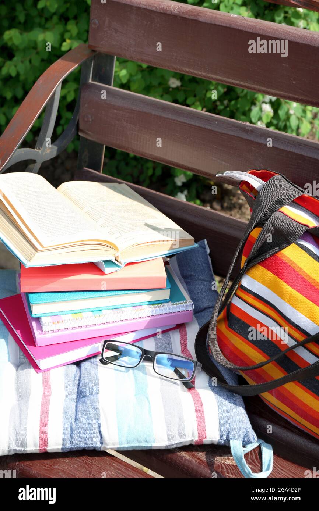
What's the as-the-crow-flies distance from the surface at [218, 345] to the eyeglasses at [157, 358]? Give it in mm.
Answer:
86mm
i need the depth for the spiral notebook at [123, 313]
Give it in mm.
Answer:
1055mm
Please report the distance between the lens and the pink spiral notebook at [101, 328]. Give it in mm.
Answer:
1044mm
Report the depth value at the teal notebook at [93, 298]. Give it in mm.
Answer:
1050mm
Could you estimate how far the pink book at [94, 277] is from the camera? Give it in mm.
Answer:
1030mm
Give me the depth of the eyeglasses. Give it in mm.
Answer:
1032mm
